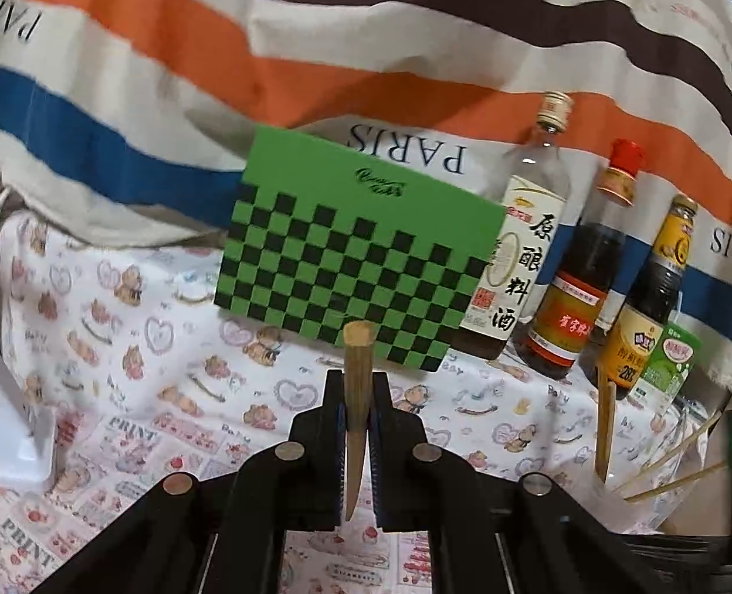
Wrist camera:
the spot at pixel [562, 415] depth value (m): 0.311
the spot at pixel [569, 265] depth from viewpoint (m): 0.313
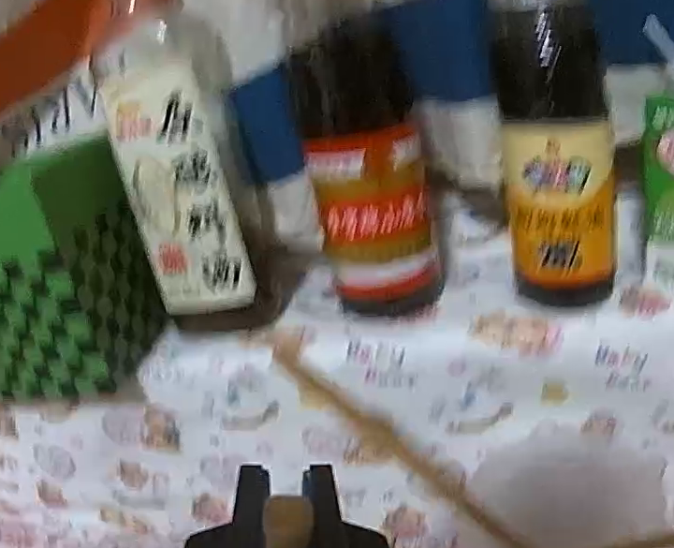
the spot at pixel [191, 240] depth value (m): 0.312
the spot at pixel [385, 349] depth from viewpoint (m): 0.294
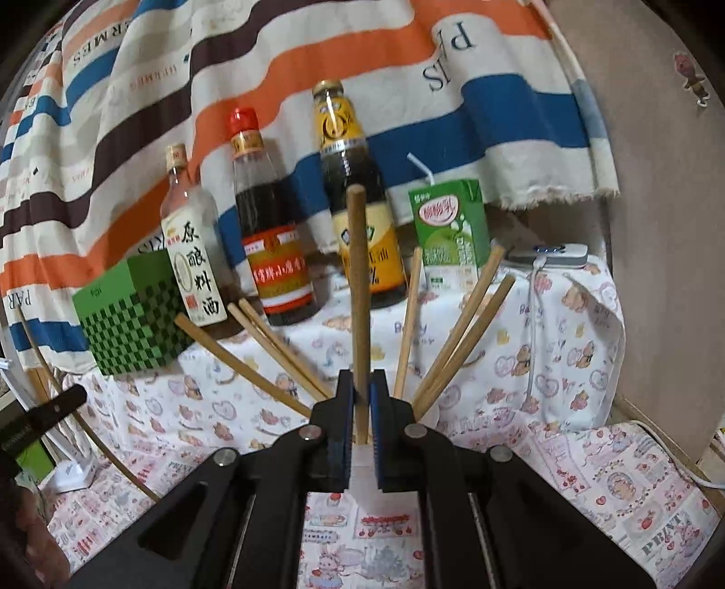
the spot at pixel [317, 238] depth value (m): 0.302
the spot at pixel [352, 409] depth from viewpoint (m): 0.097
